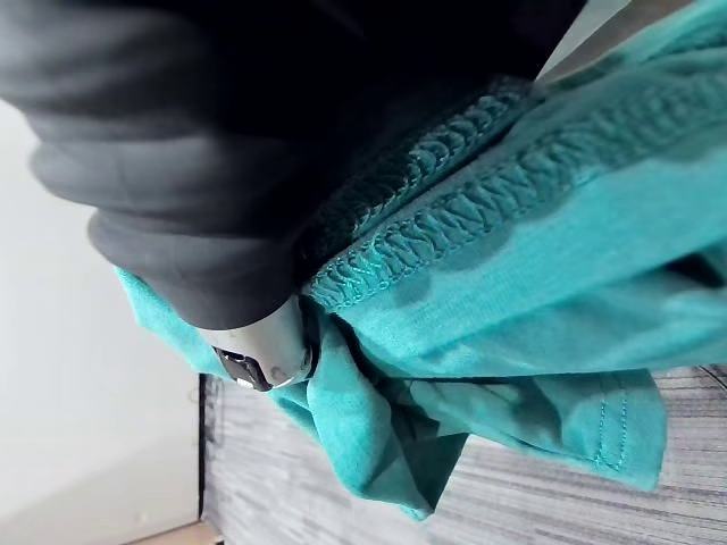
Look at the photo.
Please tell me the depth of the spot at column 369, row 469 as seen from the camera. Answer in millimetres. -> Depth: 99 mm.
Can the camera see the teal folds right now? -> Yes
